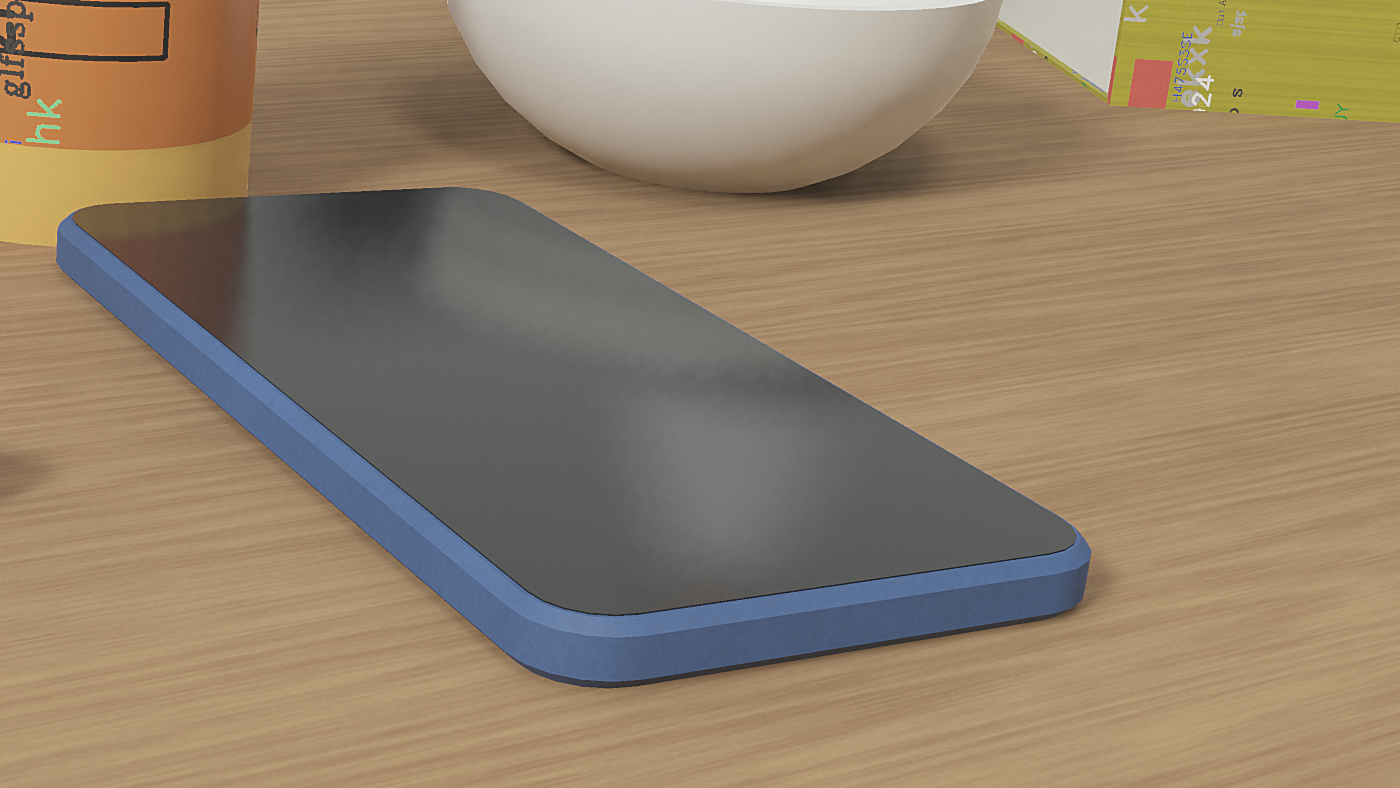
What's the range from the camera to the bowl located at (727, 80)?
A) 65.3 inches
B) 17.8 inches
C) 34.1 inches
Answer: B) 17.8 inches
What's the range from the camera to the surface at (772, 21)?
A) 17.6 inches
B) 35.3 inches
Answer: A) 17.6 inches
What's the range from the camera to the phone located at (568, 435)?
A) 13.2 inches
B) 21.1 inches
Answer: A) 13.2 inches
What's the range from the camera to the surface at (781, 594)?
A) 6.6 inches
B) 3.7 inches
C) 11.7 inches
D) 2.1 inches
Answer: C) 11.7 inches
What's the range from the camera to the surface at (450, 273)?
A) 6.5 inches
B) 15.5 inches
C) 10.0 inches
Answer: B) 15.5 inches
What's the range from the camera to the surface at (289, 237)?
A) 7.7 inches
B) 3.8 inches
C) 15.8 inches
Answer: C) 15.8 inches
